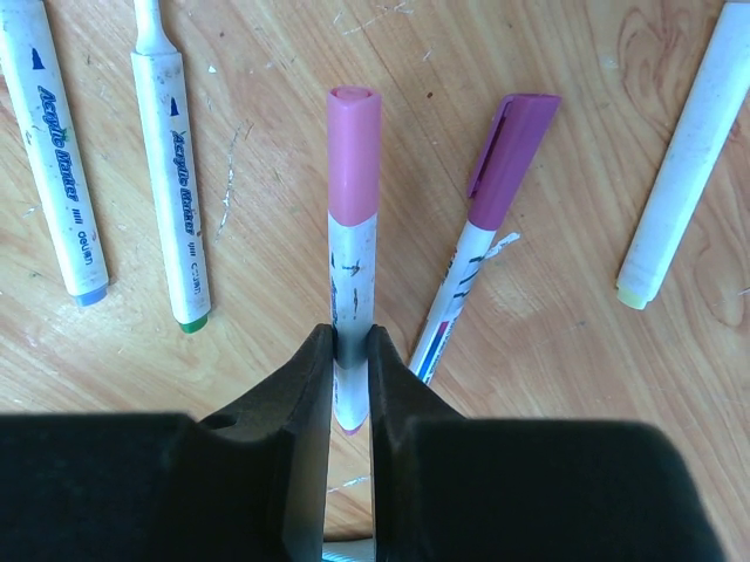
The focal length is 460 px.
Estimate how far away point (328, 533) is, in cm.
26.0
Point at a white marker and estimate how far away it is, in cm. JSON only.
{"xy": [27, 47], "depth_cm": 11.5}
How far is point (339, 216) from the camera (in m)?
0.111
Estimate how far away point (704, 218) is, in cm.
15.2
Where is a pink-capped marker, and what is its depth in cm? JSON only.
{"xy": [353, 104], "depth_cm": 9.5}
